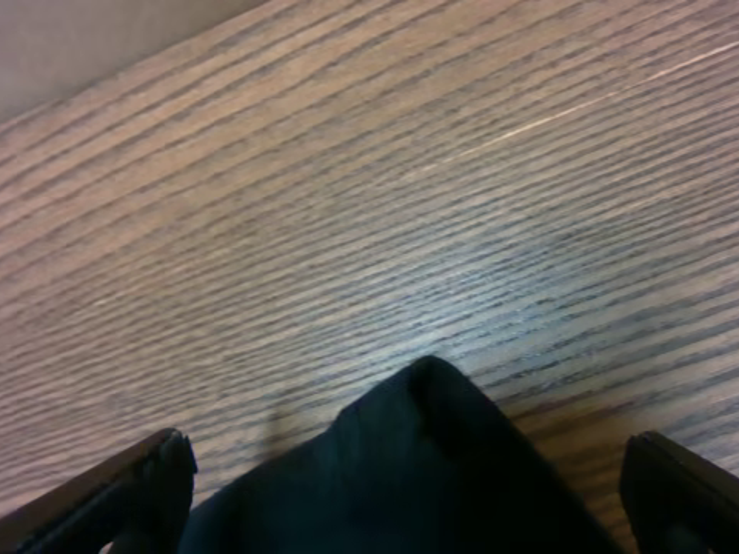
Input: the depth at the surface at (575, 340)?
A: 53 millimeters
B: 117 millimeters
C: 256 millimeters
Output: B
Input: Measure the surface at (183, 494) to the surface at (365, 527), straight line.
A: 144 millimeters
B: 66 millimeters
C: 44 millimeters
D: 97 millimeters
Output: C
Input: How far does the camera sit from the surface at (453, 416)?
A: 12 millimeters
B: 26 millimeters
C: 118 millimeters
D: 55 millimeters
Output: C
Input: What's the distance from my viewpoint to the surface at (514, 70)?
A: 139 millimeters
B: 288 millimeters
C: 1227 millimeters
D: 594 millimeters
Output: A
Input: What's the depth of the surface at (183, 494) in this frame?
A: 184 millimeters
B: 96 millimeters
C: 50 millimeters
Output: B
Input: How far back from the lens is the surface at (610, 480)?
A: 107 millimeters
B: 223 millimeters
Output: A
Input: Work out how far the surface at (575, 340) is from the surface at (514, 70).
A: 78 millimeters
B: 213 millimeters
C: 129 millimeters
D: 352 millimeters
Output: A
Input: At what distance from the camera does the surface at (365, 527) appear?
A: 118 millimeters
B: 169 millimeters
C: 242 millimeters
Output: A
